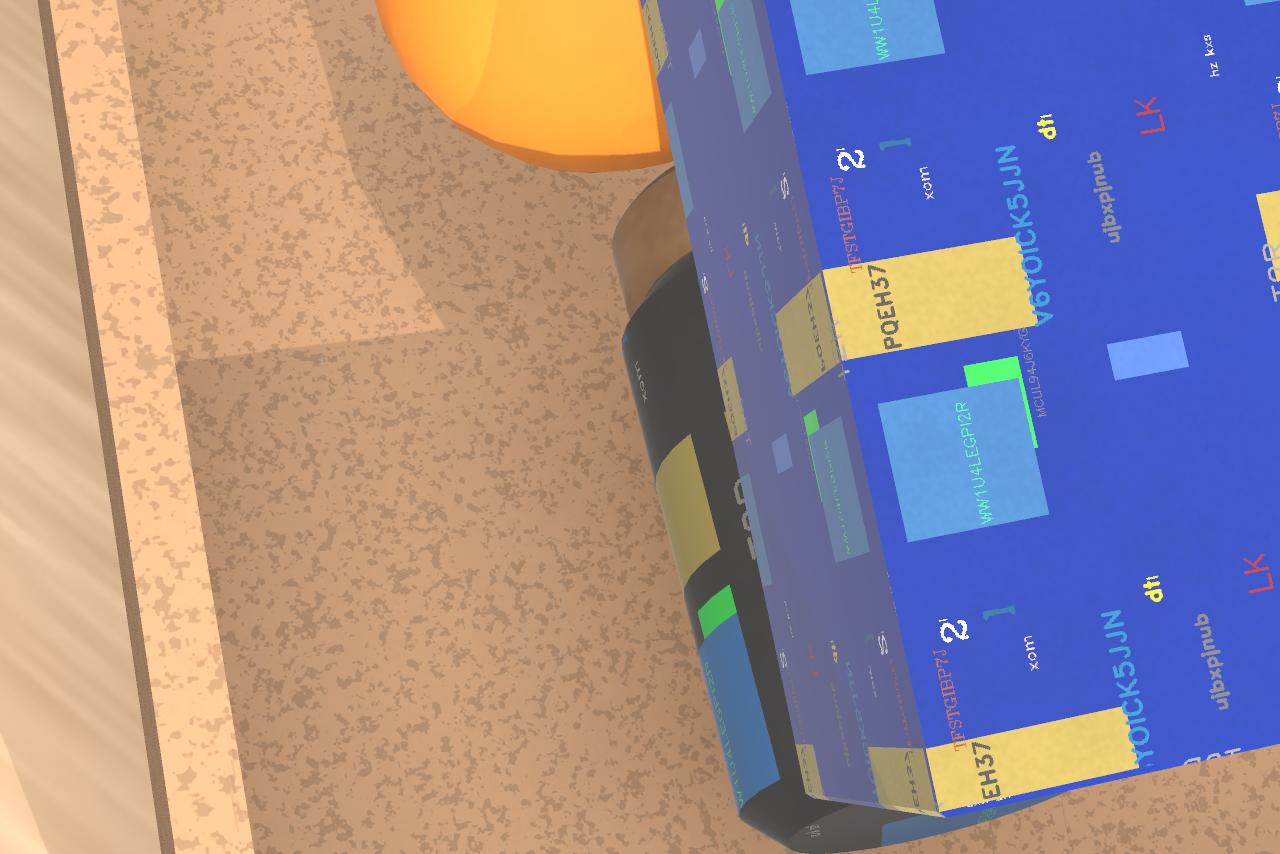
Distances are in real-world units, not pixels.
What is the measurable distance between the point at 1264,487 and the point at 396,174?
195 mm

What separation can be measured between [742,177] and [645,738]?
12.4cm

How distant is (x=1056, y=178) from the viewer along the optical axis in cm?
22.4

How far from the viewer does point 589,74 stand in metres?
0.300

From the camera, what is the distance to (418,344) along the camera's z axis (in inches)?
14.23

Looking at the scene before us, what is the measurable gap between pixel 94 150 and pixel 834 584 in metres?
0.097

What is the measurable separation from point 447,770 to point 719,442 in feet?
0.231

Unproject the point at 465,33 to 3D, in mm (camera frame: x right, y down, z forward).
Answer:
(-25, -57, 301)

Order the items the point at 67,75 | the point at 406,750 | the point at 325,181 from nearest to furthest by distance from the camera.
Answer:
1. the point at 67,75
2. the point at 406,750
3. the point at 325,181

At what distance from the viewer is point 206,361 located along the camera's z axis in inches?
13.89

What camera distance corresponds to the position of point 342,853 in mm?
323

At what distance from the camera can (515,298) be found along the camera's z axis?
1.210 ft

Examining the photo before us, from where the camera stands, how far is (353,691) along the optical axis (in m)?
0.334

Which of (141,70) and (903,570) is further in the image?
(141,70)

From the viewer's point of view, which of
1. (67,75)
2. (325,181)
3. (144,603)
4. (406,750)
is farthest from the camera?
(325,181)

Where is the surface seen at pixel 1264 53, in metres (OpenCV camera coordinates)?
(0.069, -0.041, 0.229)

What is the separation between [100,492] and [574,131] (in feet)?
0.332

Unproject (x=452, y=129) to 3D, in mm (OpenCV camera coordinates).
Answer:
(-34, -54, 381)

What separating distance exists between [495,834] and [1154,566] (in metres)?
0.143

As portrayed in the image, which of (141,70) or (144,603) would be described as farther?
(141,70)

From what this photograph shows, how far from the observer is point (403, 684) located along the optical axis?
33.6cm

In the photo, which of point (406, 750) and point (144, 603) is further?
point (406, 750)

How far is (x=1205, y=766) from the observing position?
0.356 metres
